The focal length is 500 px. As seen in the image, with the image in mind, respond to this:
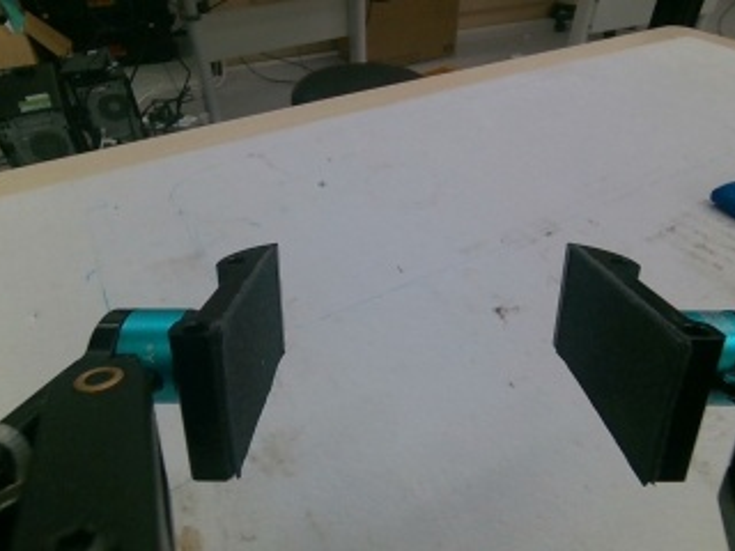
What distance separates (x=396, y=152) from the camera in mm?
375

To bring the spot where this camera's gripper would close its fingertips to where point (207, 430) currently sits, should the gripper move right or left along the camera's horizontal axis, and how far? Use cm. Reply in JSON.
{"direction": "left", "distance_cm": 3.7}

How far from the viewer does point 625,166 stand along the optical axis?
353mm

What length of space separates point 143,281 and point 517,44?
108.36 inches

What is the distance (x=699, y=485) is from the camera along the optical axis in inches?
7.12

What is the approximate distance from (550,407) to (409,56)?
2.443m

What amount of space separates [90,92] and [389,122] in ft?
4.484

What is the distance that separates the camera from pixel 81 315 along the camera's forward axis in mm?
253

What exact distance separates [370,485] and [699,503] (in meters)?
0.119

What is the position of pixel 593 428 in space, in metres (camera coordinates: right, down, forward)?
(0.092, 0.062, 0.200)

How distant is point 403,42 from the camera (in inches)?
91.44

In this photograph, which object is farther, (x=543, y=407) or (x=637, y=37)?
(x=637, y=37)

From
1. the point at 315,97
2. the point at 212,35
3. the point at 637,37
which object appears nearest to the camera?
the point at 637,37

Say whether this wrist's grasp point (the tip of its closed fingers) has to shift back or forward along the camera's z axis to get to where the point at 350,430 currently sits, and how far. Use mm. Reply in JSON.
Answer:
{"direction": "forward", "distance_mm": 90}

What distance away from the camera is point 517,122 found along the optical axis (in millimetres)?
409

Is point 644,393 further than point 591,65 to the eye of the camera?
No

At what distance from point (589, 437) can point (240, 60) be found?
2.511 meters

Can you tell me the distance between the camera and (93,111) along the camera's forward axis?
1.467 m

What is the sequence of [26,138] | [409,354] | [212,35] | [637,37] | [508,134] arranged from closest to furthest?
[409,354], [508,134], [637,37], [26,138], [212,35]

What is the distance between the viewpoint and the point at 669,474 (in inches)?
3.02

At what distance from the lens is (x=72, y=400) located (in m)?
0.065

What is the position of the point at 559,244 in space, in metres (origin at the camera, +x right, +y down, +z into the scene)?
(0.112, -0.018, 0.288)

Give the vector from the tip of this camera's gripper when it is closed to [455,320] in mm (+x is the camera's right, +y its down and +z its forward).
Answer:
(32, 20, 134)

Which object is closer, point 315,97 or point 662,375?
point 662,375

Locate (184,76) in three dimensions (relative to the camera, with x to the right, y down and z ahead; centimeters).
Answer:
(-79.0, -86.1, 216.6)

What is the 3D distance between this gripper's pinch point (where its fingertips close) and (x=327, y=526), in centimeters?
10.9
